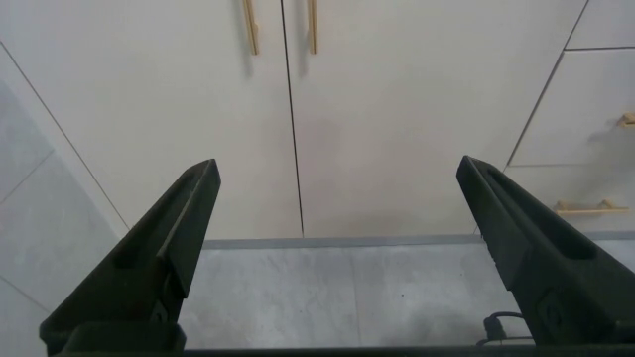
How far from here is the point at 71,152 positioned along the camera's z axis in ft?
1.93

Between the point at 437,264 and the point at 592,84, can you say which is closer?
the point at 592,84

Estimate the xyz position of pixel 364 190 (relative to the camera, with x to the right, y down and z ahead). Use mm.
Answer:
(102, 17, 661)

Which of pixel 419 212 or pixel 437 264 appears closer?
pixel 419 212

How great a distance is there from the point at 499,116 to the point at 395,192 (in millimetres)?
232

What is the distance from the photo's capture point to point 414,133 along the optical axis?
0.56 metres

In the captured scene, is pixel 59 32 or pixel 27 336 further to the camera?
pixel 27 336

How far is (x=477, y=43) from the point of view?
1.498 ft

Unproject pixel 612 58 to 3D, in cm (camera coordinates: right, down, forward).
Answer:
(44.2, -18.4, 47.2)

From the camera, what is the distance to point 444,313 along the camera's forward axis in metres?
0.73

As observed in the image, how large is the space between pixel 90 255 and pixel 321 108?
0.57 meters

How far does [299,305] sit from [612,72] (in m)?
0.72

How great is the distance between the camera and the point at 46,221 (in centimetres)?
57.1

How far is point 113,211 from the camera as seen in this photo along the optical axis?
69.9 cm

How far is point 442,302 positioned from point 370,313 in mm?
170

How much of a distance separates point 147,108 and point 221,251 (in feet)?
1.51

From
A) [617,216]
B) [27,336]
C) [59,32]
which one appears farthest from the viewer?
[617,216]

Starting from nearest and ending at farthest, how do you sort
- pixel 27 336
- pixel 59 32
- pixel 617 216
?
pixel 59 32
pixel 27 336
pixel 617 216

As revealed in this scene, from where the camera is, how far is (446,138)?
0.57 meters

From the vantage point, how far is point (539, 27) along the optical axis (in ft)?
1.45

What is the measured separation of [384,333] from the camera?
0.70m

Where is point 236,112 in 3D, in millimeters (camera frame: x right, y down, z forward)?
(-127, -115, 532)

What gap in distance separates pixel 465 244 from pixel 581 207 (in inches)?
10.55
